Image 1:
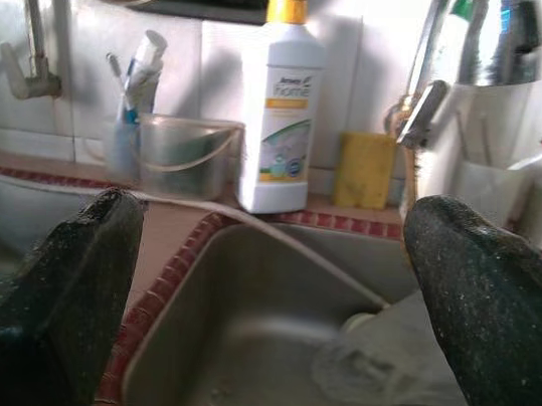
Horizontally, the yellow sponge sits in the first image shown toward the right.
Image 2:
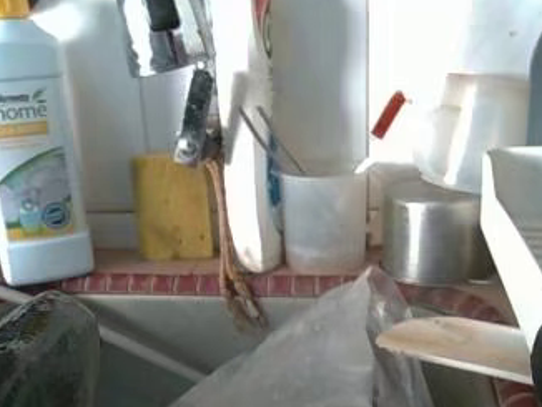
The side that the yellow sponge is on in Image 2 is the left.
